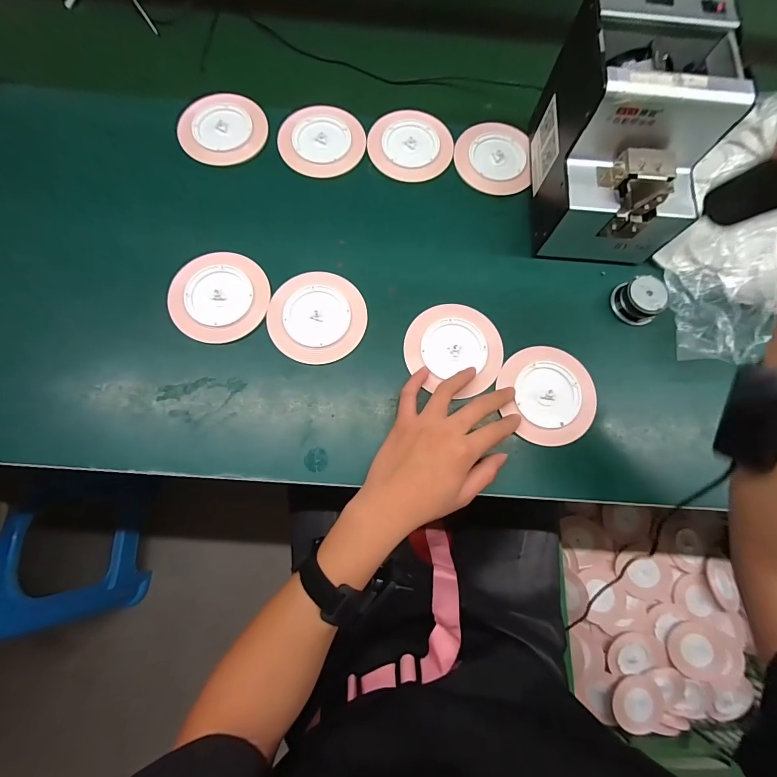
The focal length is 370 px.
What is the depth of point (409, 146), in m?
0.443
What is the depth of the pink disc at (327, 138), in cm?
44.0
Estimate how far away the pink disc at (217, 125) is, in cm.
44.2
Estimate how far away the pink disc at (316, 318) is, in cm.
39.1
